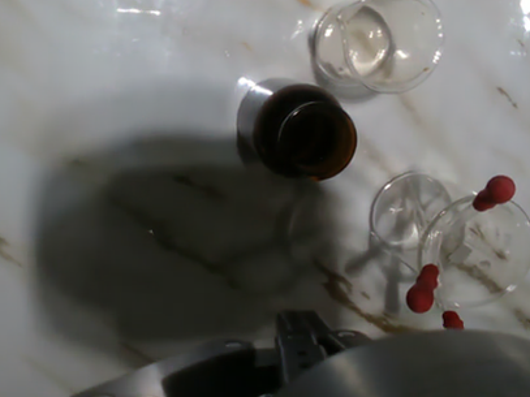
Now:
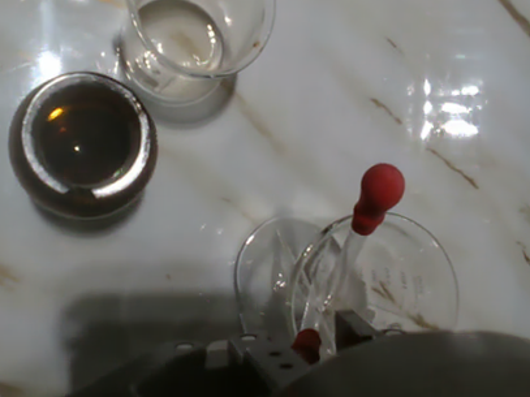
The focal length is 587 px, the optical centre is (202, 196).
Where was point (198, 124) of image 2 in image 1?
[362, 100]
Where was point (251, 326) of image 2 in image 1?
[377, 245]
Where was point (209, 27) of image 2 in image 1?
[380, 27]
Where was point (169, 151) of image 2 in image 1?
hidden
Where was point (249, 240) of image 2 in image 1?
[385, 187]
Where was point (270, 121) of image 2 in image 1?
[415, 101]
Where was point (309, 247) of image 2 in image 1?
[428, 195]
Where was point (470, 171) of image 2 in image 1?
out of view
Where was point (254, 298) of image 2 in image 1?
[382, 227]
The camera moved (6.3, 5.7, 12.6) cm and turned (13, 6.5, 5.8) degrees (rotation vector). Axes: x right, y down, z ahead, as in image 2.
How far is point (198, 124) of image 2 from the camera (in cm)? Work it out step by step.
Same point in image 1: (362, 100)
Lens distortion: small
Corrected for the turn = (362, 100) rotated by (-13, -6.5, -5.8) degrees = (287, 223)
Shift in y = 223 − 124 = 99 px
Pixels from centre = 223 − 196 = 27 px
Depth = (focal length × move down − pixels from centre × move ahead) ÷ shift = (587 × 5.7 − 27 × 12.6) ÷ 99 = (3345.9 − 340.2) ÷ 99 = 3005.7 ÷ 99 = 30.4 cm
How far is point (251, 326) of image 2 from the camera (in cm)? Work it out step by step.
Same point in image 1: (377, 245)
Lens distortion: small
Corrected for the turn = (377, 245) rotated by (-13, -6.5, -5.8) degrees = (323, 365)
Shift in x = 323 − 251 = 72 px
Pixels from centre = 323 − 202 = 121 px
Depth = (focal length × move right − pixels from centre × move ahead) ÷ shift = (587 × 6.3 − 121 × 12.6) ÷ 72 = (3698.1 − 1524.6) ÷ 72 = 2173.5 ÷ 72 = 30.2 cm
